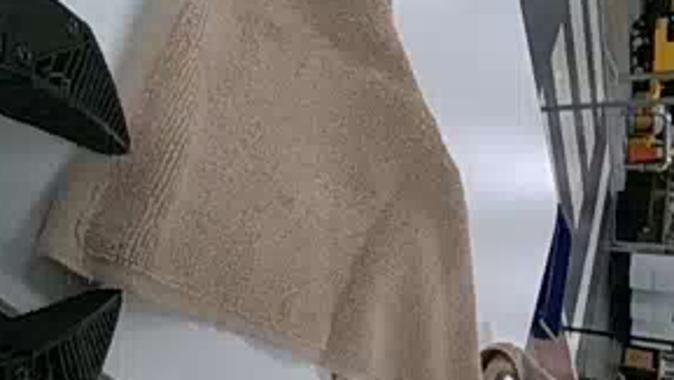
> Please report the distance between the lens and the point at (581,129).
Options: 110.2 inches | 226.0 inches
226.0 inches
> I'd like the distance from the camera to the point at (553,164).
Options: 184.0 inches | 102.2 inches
184.0 inches
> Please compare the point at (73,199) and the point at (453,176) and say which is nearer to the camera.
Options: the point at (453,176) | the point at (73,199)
the point at (73,199)
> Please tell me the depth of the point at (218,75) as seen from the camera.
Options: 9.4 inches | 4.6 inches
9.4 inches
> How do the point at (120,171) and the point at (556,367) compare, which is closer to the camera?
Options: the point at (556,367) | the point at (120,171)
the point at (120,171)
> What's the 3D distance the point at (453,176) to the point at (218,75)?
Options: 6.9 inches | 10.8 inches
6.9 inches
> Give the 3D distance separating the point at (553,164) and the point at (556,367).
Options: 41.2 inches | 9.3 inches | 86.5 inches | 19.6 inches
86.5 inches
